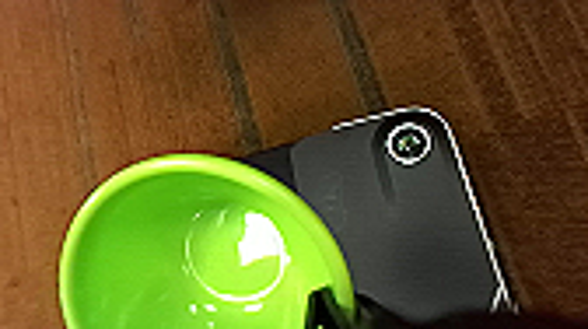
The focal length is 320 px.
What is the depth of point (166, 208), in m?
0.17
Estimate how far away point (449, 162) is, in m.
0.41
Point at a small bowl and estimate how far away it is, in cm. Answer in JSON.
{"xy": [201, 253], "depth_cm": 18.3}
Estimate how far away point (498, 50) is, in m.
0.65
